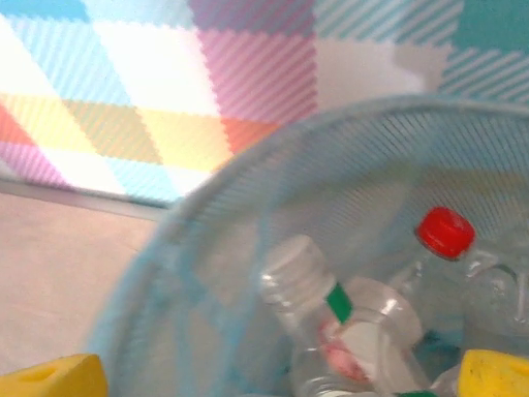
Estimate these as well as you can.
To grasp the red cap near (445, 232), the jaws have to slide right.
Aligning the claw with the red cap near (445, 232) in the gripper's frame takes 10 cm to the right and 4 cm down.
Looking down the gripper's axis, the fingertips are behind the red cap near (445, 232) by 14 cm.
